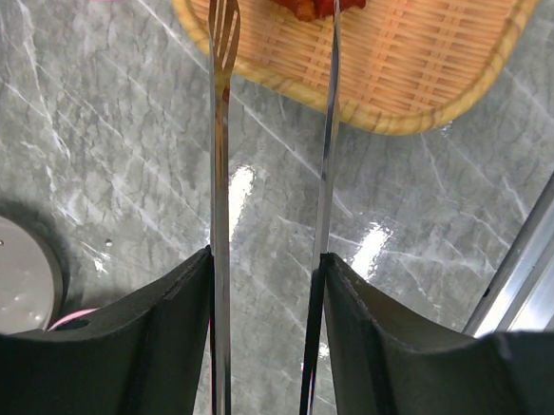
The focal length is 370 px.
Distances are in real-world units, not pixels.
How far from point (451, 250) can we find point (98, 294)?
0.256m

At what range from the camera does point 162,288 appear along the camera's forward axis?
101 mm

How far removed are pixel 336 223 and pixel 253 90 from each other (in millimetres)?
103

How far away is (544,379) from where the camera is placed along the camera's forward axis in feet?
0.100

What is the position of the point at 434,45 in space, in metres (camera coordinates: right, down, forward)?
(0.090, -0.093, 0.212)

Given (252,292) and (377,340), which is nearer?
(377,340)

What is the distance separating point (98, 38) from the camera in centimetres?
24.7

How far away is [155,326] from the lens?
81 millimetres

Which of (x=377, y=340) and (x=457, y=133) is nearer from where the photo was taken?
(x=377, y=340)

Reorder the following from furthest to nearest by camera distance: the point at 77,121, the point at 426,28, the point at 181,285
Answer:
the point at 77,121, the point at 426,28, the point at 181,285

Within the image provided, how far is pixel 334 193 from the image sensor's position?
9.70 inches

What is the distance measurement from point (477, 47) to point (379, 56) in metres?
0.053

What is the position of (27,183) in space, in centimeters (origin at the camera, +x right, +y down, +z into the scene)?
(-18.1, -1.7, 27.1)

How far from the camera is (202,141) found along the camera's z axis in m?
0.251

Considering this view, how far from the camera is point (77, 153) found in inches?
10.34

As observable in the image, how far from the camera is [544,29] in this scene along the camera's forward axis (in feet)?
0.708

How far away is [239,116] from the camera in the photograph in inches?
9.65

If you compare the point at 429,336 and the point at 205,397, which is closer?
the point at 429,336

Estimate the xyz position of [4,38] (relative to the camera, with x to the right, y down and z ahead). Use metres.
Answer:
(-0.185, -0.115, 0.255)

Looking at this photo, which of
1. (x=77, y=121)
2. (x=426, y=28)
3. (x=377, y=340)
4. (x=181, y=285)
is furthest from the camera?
(x=77, y=121)

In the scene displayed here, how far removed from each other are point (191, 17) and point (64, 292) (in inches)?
8.61

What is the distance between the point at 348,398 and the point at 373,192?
0.170 meters

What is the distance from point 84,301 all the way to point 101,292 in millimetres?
17
